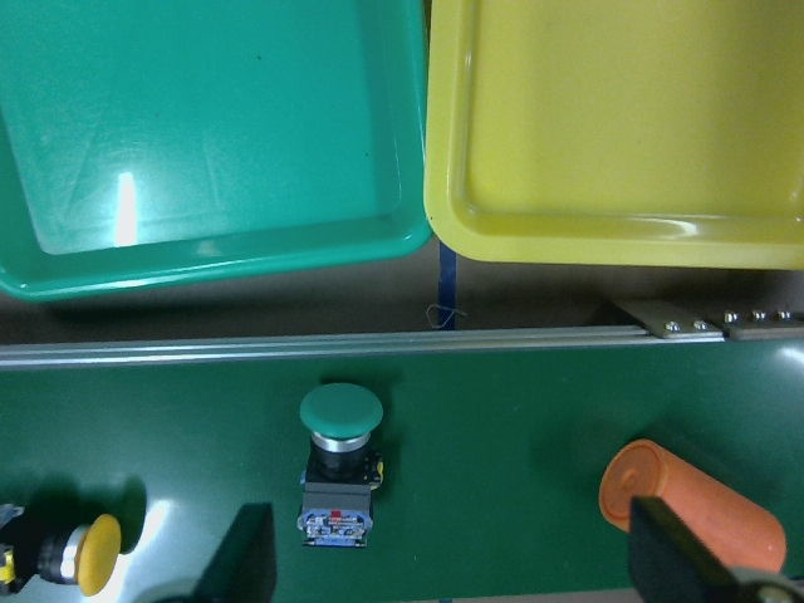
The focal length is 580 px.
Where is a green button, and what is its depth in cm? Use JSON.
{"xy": [342, 411], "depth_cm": 27.7}
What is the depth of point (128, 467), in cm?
29.5
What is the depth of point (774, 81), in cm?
32.3
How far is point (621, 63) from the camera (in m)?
0.318
